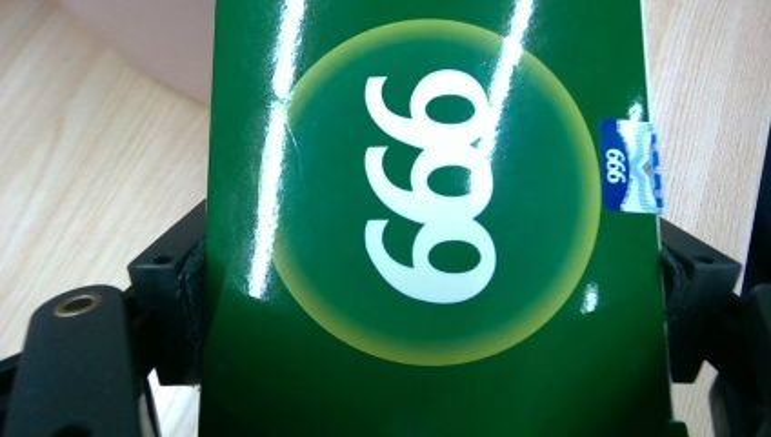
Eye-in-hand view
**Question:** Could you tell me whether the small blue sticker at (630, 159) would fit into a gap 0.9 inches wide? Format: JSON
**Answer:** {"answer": true}

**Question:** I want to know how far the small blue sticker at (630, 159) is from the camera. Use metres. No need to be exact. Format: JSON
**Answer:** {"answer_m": 0.07}

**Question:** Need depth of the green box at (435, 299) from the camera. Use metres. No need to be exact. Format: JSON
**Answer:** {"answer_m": 0.07}

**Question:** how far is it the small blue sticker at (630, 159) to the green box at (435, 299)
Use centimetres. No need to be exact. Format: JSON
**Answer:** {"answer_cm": 5}

